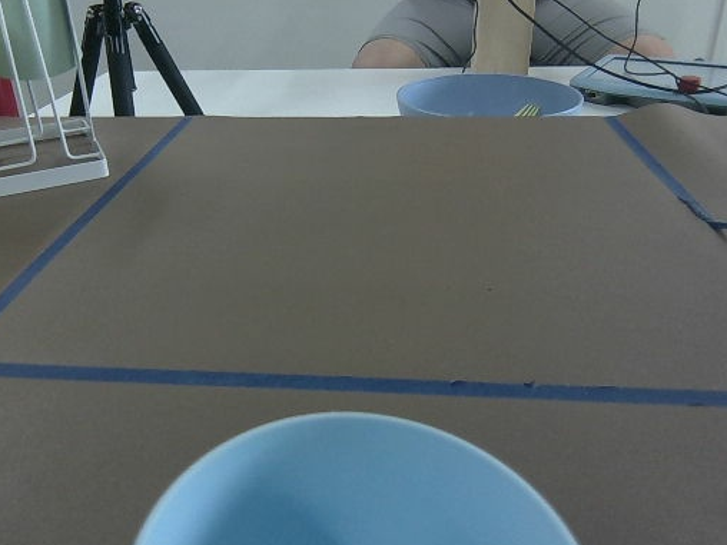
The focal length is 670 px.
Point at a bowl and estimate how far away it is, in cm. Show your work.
Position in the image: (467, 95)
Endpoints: (397, 95), (581, 95)
Size in the image = 581 − 397 = 184 px
Real size ≈ 19.8 cm
Depth = focal length × real size / size in the image = 670 × 19.8 / 184 = 72.1 cm
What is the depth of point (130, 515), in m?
0.23
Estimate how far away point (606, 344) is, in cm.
30.7
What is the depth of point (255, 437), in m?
0.19
